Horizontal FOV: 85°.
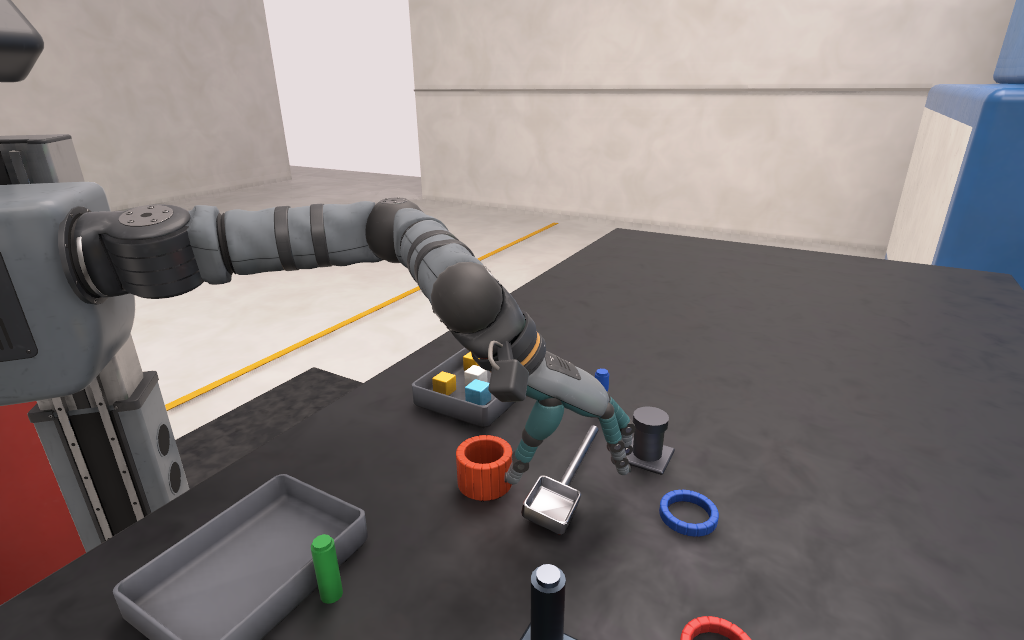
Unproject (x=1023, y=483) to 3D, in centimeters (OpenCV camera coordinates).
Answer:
(59.1, 18.9, 64.2)

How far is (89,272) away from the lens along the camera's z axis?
0.602 meters

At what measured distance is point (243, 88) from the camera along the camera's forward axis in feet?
23.770

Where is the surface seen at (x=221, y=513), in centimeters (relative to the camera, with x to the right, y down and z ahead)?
(-29.2, 19.5, 55.9)

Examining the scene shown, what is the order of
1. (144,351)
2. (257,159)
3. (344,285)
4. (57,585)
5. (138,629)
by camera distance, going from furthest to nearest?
1. (257,159)
2. (344,285)
3. (144,351)
4. (57,585)
5. (138,629)

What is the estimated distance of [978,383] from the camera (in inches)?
33.60

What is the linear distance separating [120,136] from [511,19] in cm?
446.1

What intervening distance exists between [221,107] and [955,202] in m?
7.618

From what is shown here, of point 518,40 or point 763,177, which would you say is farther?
point 518,40

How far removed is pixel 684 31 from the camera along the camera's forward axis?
15.386 feet

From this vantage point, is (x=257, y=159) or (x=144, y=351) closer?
(x=144, y=351)

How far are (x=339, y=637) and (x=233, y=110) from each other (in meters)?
8.116

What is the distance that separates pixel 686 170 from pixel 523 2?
7.317ft

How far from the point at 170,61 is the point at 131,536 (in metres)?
7.553

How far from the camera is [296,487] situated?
1.992ft

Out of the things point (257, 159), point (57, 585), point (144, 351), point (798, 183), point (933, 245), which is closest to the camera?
point (57, 585)

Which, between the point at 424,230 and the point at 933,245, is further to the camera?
the point at 933,245

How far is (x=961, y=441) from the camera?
0.717 metres

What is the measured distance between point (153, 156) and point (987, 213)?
753.2 cm

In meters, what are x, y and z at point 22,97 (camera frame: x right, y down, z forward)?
(-4.704, -2.138, 5.339)

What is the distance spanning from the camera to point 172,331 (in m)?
3.150

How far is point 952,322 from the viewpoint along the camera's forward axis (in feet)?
3.503

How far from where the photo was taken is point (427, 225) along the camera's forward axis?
60.8 centimetres
